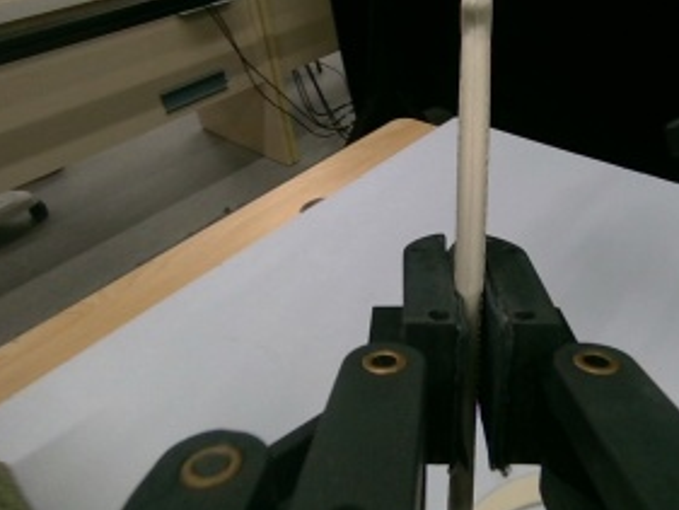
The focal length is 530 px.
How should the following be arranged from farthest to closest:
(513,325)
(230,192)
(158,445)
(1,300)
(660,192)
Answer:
(230,192), (1,300), (660,192), (158,445), (513,325)

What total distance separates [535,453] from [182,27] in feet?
5.289

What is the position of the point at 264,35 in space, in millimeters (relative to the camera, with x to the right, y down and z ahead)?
(-225, -676, 1640)

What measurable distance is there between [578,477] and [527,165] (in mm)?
595

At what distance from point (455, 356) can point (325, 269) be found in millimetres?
441

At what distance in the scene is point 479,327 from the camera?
0.293 ft

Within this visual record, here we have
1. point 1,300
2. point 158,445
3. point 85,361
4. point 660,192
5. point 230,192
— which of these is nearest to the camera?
point 158,445

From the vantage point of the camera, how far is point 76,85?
54.25 inches

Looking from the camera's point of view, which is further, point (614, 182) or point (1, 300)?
point (1, 300)

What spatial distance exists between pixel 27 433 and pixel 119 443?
76 millimetres

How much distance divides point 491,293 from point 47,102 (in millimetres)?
1507

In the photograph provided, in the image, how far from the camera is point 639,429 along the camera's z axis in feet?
0.180

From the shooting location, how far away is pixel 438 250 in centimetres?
10.6

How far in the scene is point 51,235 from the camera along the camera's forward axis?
1.760 m

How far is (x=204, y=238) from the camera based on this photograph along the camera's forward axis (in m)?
0.620

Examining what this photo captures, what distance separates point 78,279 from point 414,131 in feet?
3.903

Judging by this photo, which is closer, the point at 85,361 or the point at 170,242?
the point at 85,361

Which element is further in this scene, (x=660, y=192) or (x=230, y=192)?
(x=230, y=192)

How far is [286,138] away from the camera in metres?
1.860

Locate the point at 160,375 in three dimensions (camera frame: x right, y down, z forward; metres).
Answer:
(-0.143, 0.098, 0.447)

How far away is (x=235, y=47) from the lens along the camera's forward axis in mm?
1582

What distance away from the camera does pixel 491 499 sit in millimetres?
320

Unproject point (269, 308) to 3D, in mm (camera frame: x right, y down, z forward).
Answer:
(-62, 48, 488)
